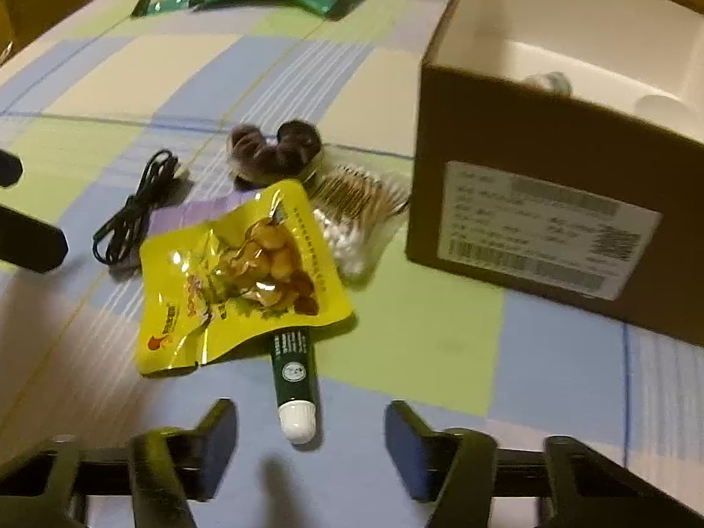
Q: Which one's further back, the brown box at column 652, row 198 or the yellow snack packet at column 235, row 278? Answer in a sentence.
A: Of the pair the brown box at column 652, row 198 and the yellow snack packet at column 235, row 278, the one farther out is the yellow snack packet.
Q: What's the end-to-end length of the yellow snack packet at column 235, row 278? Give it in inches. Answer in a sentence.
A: Physically, the yellow snack packet at column 235, row 278 is about 4.1 inches in length.
